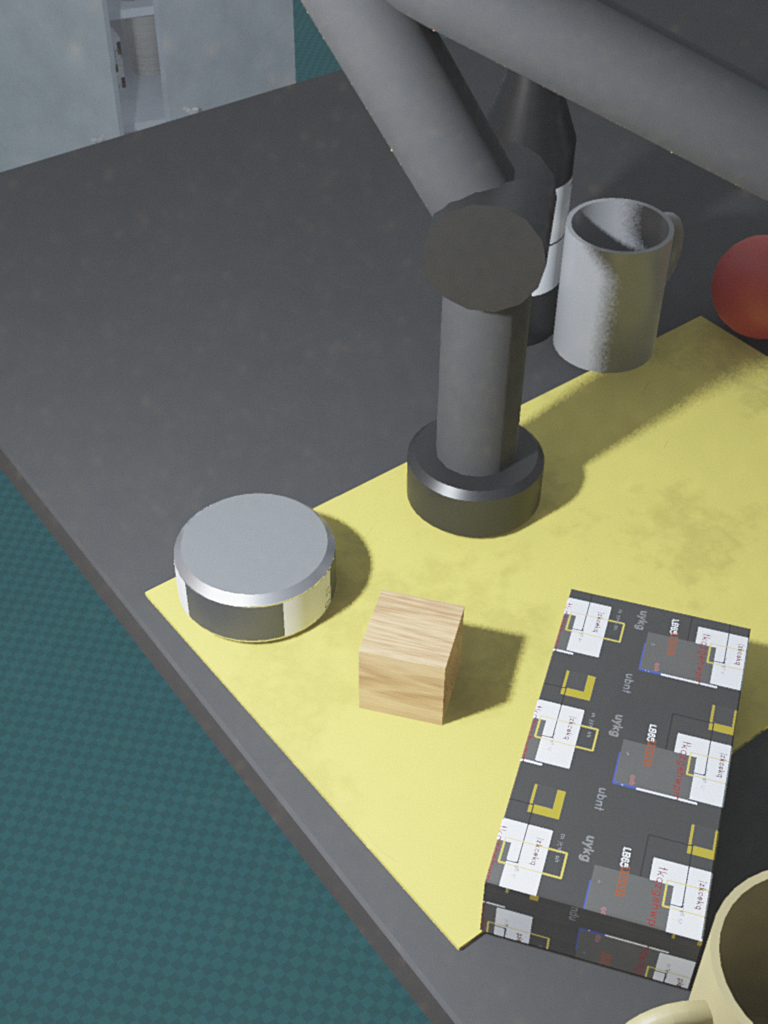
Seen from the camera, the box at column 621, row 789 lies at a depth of 59.7 cm.
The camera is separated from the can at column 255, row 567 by 70.3 cm.
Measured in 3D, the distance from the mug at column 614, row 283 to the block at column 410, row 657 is 31.2 cm.
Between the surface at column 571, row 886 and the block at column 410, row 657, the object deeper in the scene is the block at column 410, row 657.
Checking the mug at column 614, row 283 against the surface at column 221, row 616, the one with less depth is the surface at column 221, row 616.
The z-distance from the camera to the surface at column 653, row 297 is 85.7 cm.
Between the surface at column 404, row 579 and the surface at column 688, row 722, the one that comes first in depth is the surface at column 688, row 722.
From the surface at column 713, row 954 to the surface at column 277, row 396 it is 49.6 cm.
